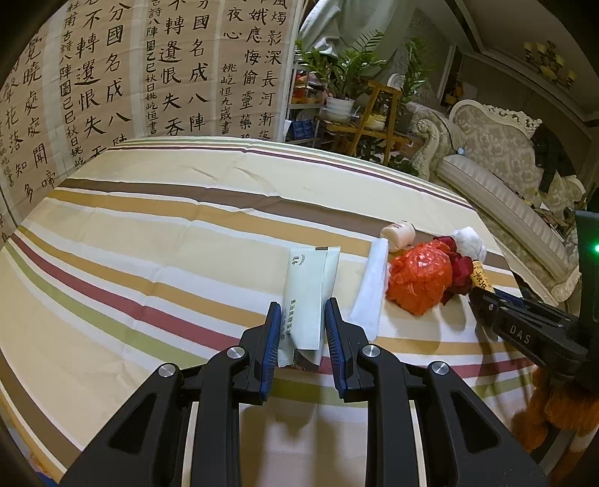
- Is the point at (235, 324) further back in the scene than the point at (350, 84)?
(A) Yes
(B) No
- (B)
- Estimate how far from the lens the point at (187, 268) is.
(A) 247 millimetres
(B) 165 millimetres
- (B)
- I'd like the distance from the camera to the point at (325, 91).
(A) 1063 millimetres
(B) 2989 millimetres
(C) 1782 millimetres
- (A)
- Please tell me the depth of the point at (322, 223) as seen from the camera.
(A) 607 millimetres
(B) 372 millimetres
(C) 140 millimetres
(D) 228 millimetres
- (D)
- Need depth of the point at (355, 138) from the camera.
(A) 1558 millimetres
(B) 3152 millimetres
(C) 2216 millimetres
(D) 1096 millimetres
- (D)
